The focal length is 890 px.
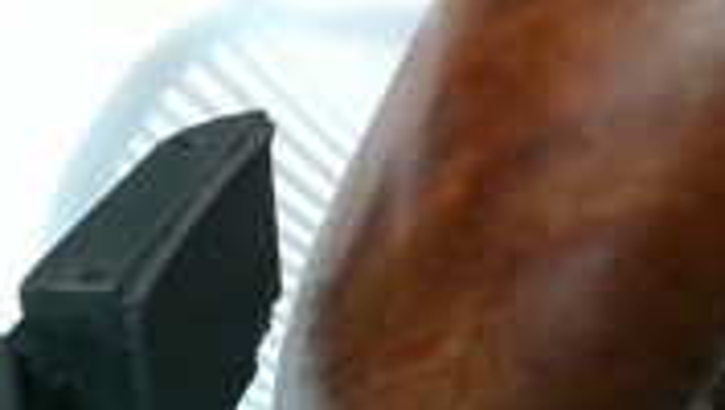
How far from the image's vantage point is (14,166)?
402mm

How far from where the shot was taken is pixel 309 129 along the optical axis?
0.777ft

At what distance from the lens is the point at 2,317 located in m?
0.352

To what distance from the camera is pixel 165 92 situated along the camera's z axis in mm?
222

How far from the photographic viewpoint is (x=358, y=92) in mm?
223

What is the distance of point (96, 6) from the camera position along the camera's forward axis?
44.3 centimetres

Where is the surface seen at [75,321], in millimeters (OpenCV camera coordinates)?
(-20, 8, 67)

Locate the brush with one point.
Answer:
(657, 47)

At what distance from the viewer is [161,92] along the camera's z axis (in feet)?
0.726

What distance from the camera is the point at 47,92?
42.2 centimetres
